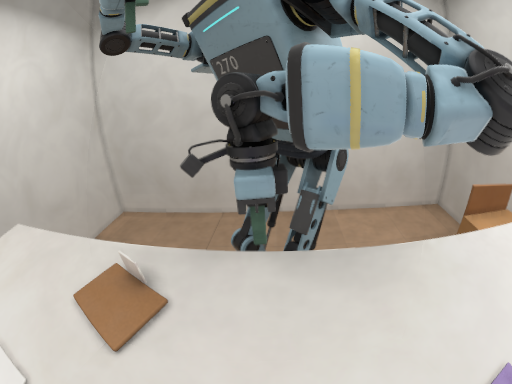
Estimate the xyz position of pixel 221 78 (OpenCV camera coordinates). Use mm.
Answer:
(-40, -133, 226)

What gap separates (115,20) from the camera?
335 millimetres

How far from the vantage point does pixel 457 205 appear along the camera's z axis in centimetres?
136.7

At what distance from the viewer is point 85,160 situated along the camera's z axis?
1575mm

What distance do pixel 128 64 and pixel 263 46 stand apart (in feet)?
5.904

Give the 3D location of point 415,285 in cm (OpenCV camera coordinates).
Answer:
(20.9, 12.3, 21.0)

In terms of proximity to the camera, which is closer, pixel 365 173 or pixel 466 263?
pixel 466 263

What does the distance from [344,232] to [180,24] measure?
6.946 feet

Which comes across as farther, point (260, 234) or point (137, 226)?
point (137, 226)

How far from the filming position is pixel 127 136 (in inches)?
69.42

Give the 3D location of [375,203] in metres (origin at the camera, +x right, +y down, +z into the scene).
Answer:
(1.102, 0.106, 1.781)

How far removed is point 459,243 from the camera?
252 millimetres

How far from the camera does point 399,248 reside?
11.07 inches

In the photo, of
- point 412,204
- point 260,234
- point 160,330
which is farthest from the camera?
point 412,204

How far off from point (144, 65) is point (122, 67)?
0.858 feet

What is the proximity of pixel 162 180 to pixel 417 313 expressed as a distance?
206.4cm

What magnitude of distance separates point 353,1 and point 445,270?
16.80 inches

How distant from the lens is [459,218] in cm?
133.2

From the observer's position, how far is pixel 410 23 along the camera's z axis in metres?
0.152

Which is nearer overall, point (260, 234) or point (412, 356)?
point (412, 356)

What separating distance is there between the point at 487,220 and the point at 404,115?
123.5 centimetres

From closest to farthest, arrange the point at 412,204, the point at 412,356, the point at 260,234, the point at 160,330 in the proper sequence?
the point at 412,356
the point at 160,330
the point at 260,234
the point at 412,204

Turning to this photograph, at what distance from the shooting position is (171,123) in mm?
1679
